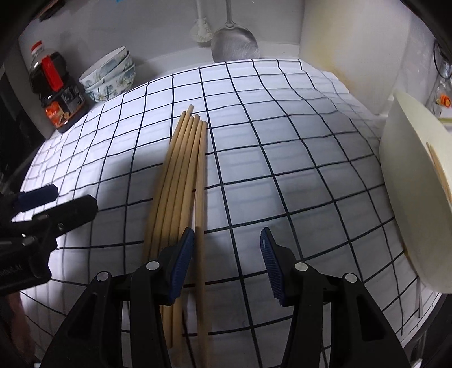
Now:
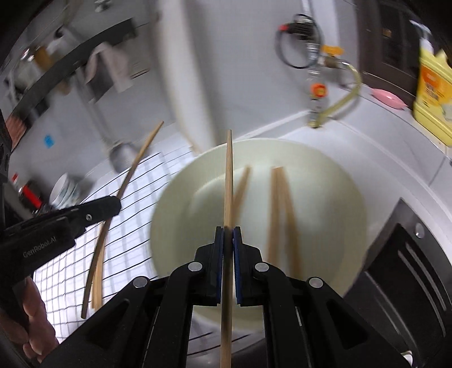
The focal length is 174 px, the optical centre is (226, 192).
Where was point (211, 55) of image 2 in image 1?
out of view
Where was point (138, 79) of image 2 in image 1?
out of view
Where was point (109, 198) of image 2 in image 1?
moved
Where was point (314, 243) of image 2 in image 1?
out of view
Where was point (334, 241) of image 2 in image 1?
out of view
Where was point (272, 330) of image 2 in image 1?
on the gripper
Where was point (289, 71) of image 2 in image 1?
out of view
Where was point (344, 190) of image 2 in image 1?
out of view
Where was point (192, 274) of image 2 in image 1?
on the gripper
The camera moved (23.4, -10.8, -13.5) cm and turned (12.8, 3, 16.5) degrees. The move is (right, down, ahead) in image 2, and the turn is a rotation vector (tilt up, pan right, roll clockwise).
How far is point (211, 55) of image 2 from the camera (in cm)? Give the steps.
Match in image 1: out of view, so can't triangulate
Estimated depth: about 23.2 cm
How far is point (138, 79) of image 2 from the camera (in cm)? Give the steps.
Match in image 1: out of view, so can't triangulate
Estimated depth: about 37.9 cm
